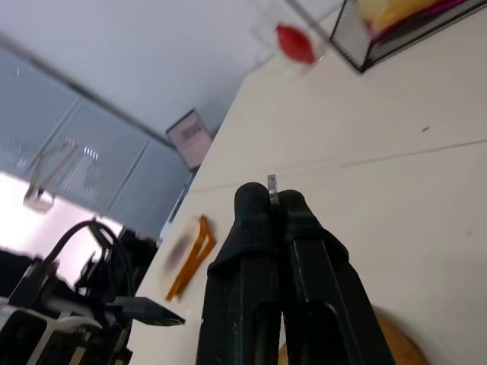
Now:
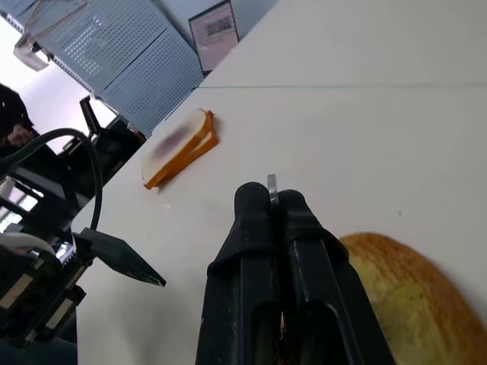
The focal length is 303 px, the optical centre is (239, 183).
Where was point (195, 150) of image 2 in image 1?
[199, 255]
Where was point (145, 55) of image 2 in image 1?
[136, 169]
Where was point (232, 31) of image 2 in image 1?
[203, 132]
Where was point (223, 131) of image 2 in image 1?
[217, 231]
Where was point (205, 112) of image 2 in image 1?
[198, 219]
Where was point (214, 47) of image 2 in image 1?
[193, 148]
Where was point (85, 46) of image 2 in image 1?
[84, 178]
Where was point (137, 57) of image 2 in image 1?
[130, 173]
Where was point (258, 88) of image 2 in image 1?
[236, 186]
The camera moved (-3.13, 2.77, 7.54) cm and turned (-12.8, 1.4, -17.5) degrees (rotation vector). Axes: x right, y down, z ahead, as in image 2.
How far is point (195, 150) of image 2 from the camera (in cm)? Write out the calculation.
In image 1: (199, 255)
Lens distortion: small
With the camera's turn undone = (199, 255) rotated by (12.8, -1.4, 17.5) degrees = (183, 171)
Shift in y = 171 - 150 = 21 px
Pixels from centre = 171 - 183 = -12 px
Depth = (focal length × move down - pixels from centre × move ahead) / shift = (303 × 2.77 - (-12) × 7.54) / 21 = (839.31 - (-90.48)) / 21 = 929.79 / 21 = 44.3 cm
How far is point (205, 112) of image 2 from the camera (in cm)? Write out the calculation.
In image 1: (198, 219)
Lens distortion: small
With the camera's turn undone = (198, 219) rotated by (12.8, -1.4, 17.5) degrees = (192, 137)
Shift in y = 137 - 112 = 25 px
Pixels from centre = 137 - 183 = -46 px
Depth = (focal length × move down - pixels from centre × move ahead) / shift = (303 × 2.77 - (-46) × 7.54) / 25 = (839.31 - (-346.84)) / 25 = 1186.15 / 25 = 47.4 cm
